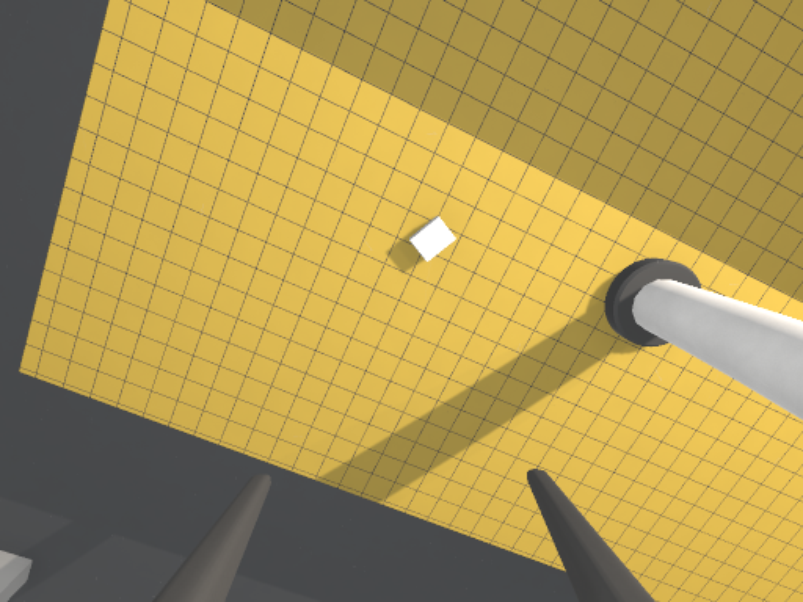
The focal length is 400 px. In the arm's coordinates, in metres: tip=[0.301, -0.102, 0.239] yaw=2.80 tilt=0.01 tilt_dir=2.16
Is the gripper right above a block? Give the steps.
Block: at (432, 239)
Where the gripper would land: (394, 291)
Error right in the picture: about 0.036 m
Error up in the picture: about 0.055 m
Picture right, in the arm's axes = (cos(yaw), sin(yaw)) = (cos(2.80), sin(2.80)) = (-0.942, 0.335)
Picture up, in the arm's axes = (-sin(yaw), cos(yaw)) = (-0.335, -0.942)
Move = error right * picture right + error up * picture up = 0.036 * (-0.942, 0.335) + 0.055 * (-0.335, -0.942) = (-0.052, -0.040) m
Target = tip + move = (0.301, -0.102) + (-0.052, -0.040) = (0.249, -0.142) m
Length of the move = sqrt((-0.052)^2 + (-0.040)^2) = 0.066 m
Lined up (within 0.02 m)? 0.066 >= 0.02, so no
